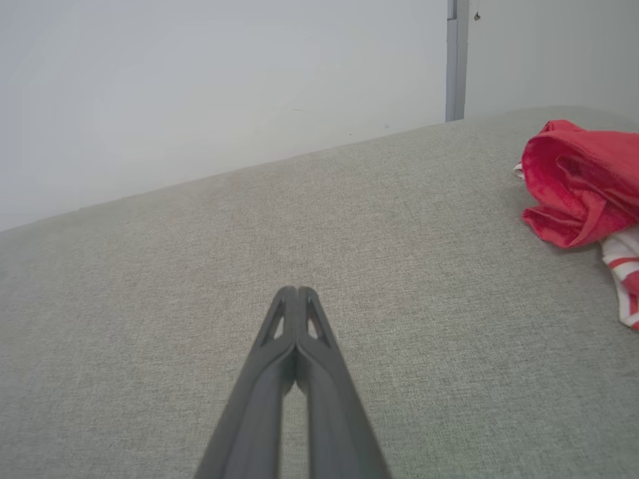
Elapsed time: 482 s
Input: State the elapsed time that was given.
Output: The elapsed time is 482 seconds.
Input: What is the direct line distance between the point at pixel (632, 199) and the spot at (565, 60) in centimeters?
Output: Looks like 63.4 cm.
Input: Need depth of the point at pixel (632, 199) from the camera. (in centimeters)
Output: The depth is 17.7 cm.
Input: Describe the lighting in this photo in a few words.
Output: Soft, even and fairly dim.
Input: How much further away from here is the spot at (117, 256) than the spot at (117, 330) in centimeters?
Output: 7.8 cm behind.
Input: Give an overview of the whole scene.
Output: A gripper with dark grey fingers points out over a mostly bare, grey, textured surface. Some crumpled red and striped fabric lies at the right edge. Pale upright panels or walls stand behind the surface, with a grey vertical strip between them.
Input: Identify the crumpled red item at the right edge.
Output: It is a piece of red fabric, bunched up on the grey surface.
